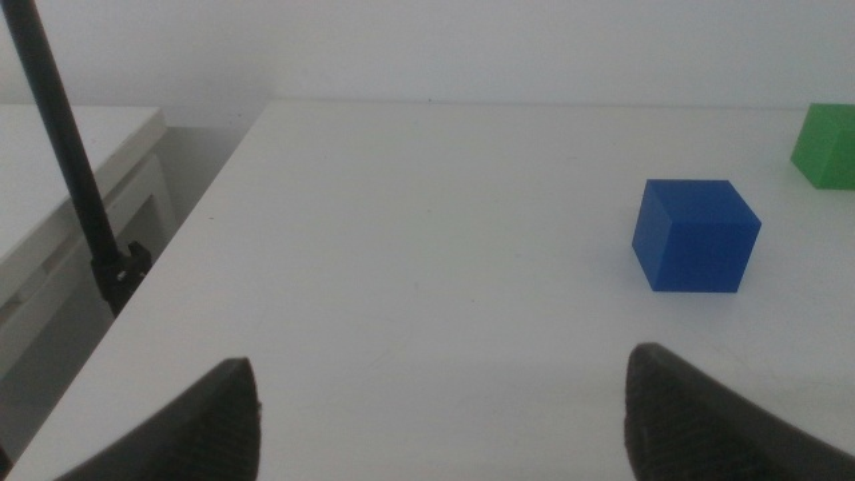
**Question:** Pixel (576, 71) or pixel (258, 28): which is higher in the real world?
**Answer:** Pixel (258, 28).

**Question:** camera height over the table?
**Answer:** Approx. 229 millimetres.

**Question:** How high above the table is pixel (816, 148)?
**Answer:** Approx. 25 millimetres.

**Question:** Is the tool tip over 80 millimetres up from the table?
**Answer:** Yes.

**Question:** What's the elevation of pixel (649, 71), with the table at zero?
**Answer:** Approx. 36 millimetres.

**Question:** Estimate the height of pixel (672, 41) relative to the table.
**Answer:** Approx. 65 millimetres.

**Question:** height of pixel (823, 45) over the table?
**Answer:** Approx. 65 millimetres.

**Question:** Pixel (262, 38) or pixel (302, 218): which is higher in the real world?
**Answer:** Pixel (262, 38).

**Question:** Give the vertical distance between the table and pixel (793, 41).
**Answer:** Approx. 67 millimetres.

